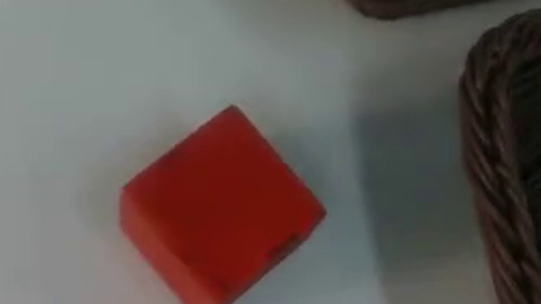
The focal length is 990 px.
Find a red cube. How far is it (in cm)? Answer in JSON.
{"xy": [219, 211], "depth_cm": 32.0}
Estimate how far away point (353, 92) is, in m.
0.398
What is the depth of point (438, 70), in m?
0.407
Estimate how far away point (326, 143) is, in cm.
38.9
